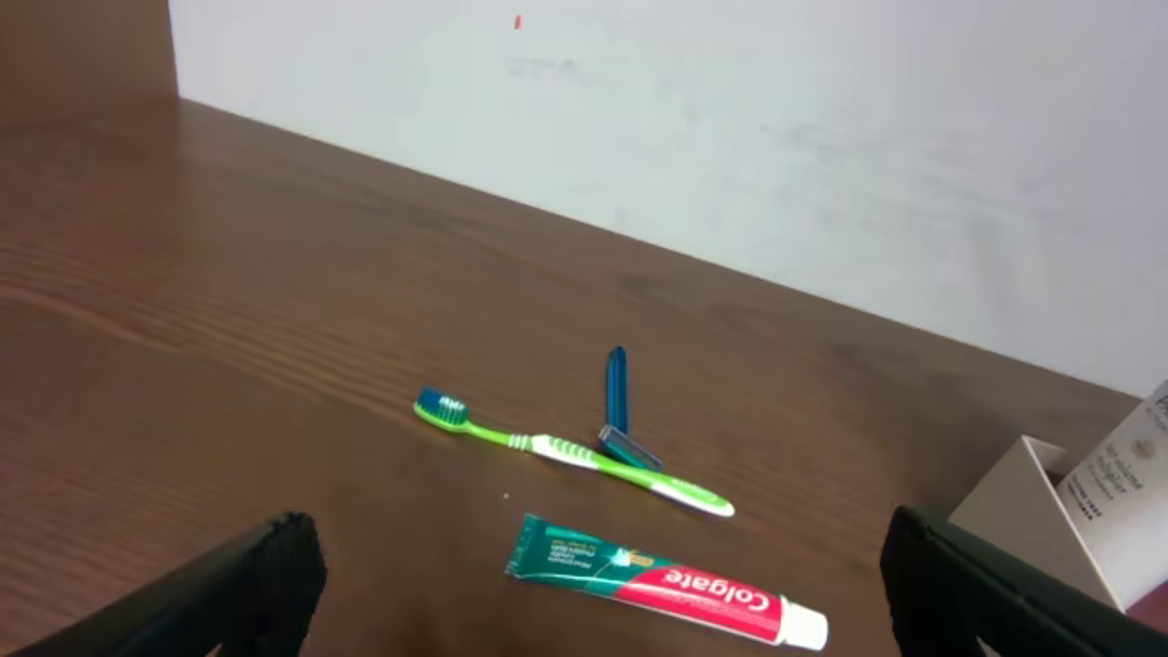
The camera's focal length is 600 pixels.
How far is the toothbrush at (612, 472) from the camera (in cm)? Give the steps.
True span: about 18.5 cm
Opposite edges: (418, 401), (731, 516)
Apparent span = sqrt((731 - 418)^2 + (516 - 401)^2) = 333 px
Depth = focal length * true span / apparent span = 600 * 18.5 / 333 = 33.3 cm
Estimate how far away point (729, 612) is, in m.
0.261
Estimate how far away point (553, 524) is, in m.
0.284
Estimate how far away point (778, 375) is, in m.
0.468
